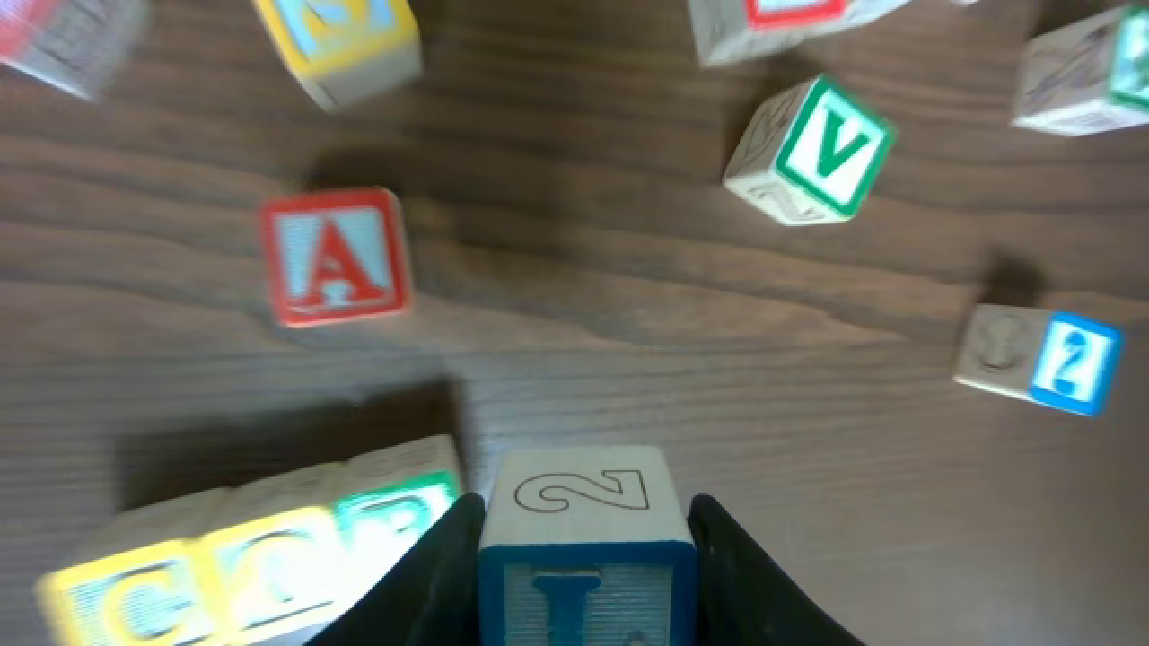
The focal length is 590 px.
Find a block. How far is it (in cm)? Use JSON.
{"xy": [587, 558], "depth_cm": 7.4}
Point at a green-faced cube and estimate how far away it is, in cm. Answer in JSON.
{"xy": [1083, 88], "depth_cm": 18.6}
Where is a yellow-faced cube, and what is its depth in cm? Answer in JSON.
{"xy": [273, 549], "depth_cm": 13.8}
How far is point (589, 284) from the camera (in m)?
0.179
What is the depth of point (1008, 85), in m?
0.206
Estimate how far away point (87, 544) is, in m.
0.141
